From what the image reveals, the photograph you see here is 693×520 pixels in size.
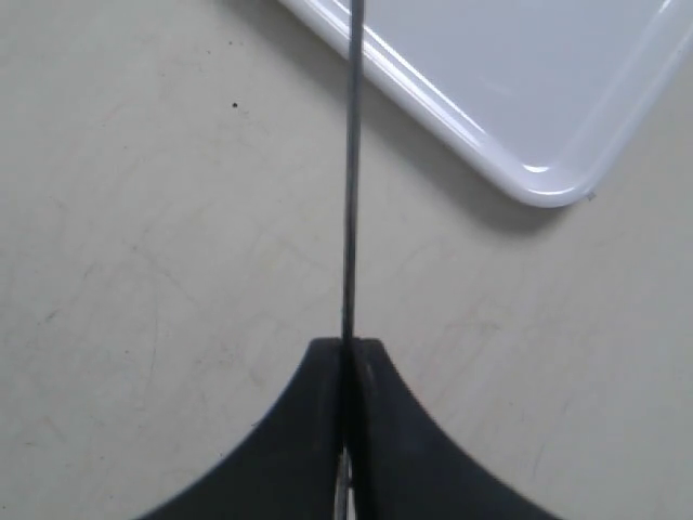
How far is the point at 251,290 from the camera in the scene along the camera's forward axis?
20.3 centimetres

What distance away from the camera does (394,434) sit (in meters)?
0.078

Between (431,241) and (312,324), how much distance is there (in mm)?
59

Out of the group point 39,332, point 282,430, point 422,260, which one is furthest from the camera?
point 422,260

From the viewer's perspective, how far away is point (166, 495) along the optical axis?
194 millimetres

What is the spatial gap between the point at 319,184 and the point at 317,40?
0.189ft

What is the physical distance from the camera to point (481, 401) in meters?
0.219

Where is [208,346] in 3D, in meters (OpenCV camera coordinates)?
(-0.051, 0.041, 0.199)

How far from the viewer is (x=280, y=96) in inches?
8.24

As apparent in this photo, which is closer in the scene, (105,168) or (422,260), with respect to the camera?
(105,168)

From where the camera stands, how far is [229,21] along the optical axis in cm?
20.7

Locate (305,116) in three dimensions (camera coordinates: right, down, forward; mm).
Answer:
(-15, -47, 211)

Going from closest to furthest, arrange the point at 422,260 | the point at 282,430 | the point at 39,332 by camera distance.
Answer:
the point at 282,430, the point at 39,332, the point at 422,260

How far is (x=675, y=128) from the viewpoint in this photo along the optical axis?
245 millimetres

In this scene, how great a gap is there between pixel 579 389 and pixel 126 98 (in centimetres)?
21.6

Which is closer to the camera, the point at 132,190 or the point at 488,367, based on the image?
the point at 132,190

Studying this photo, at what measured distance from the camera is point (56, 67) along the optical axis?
194 mm

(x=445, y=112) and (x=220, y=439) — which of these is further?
(x=445, y=112)

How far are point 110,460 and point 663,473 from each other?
227mm

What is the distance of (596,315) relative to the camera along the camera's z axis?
23.1 centimetres

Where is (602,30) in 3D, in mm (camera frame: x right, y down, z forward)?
(114, -91, 238)

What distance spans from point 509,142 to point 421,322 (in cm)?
8.4

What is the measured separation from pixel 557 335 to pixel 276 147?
0.141 meters
